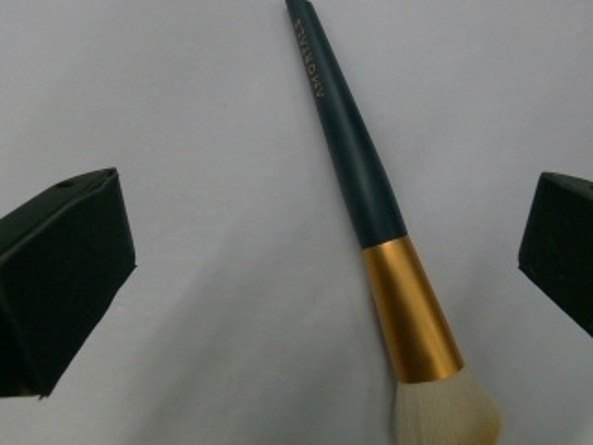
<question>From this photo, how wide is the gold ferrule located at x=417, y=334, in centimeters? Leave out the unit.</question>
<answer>2.0</answer>
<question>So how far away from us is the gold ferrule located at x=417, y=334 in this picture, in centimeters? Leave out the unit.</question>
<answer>13.2</answer>
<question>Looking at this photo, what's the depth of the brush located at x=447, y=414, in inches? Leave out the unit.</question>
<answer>5.1</answer>
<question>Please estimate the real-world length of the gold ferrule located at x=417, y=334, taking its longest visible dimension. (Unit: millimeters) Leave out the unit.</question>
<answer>46</answer>
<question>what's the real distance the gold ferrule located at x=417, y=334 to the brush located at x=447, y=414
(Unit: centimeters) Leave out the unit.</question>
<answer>2.7</answer>
